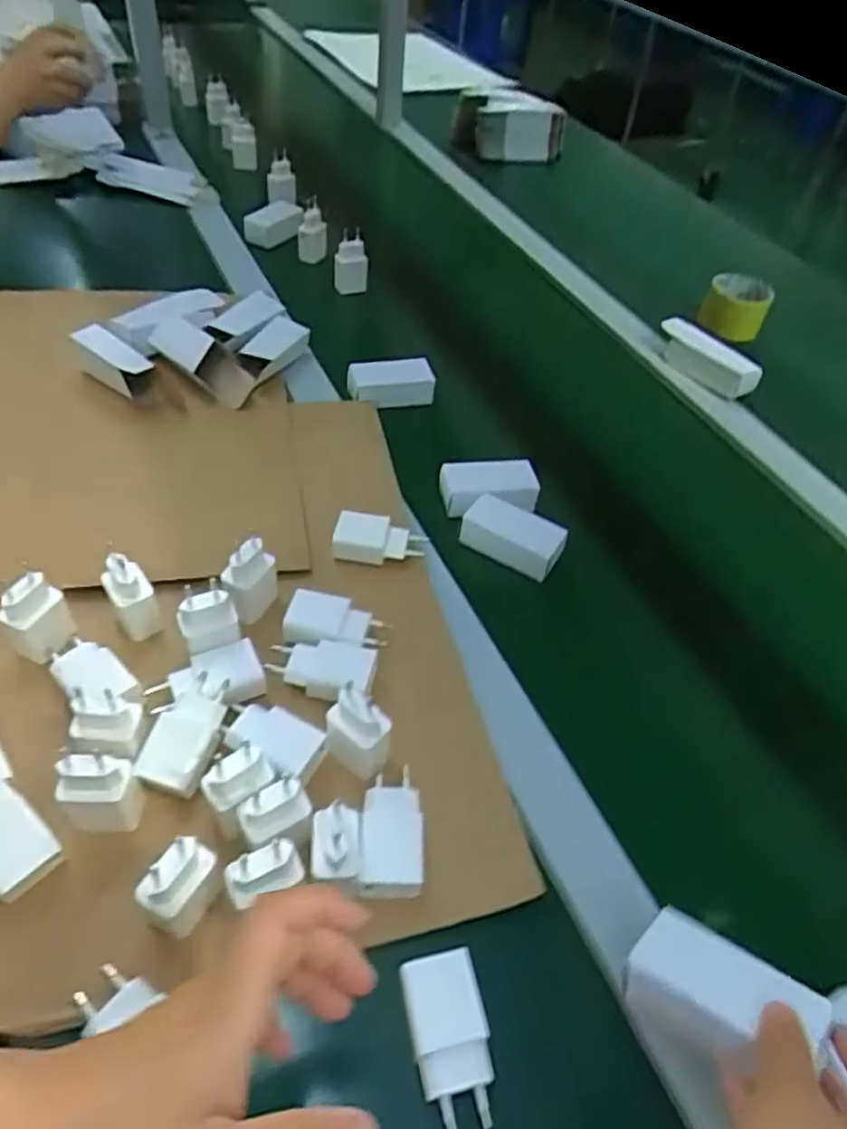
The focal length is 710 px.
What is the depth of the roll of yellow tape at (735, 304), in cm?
98.2
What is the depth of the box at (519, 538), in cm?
65.7
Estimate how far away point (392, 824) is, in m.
0.442
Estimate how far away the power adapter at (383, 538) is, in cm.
62.4
